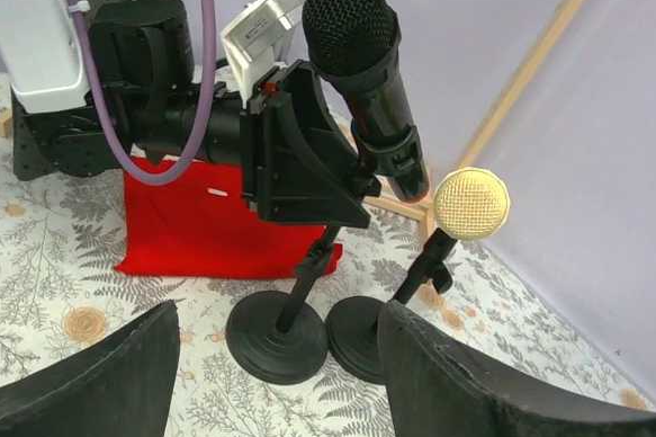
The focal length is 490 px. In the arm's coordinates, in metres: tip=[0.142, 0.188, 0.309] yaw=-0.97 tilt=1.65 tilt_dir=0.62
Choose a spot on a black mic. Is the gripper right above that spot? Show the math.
Black mic: pixel (350, 19)
Spot straight below the gripper: below the image
Offset right in the image ≈ 0.027 m
Offset up in the image ≈ 0.157 m
Image right, in the arm's axes = (cos(yaw), sin(yaw)) = (cos(-0.97), sin(-0.97)) = (0.565, -0.825)
Image up, in the arm's axes = (-sin(yaw), cos(yaw)) = (0.825, 0.565)
Move = offset right * image right + offset up * image up = 0.027 * (0.565, -0.825) + 0.157 * (0.825, 0.565) = (0.145, 0.066) m
Goal = tip + move = (0.142, 0.188) + (0.145, 0.066) = (0.287, 0.254) m
Length of the move = sqrt(0.145^2 + 0.066^2) = 0.159 m
Lined up (within 0.02 m)? 0.159 >= 0.02, so no
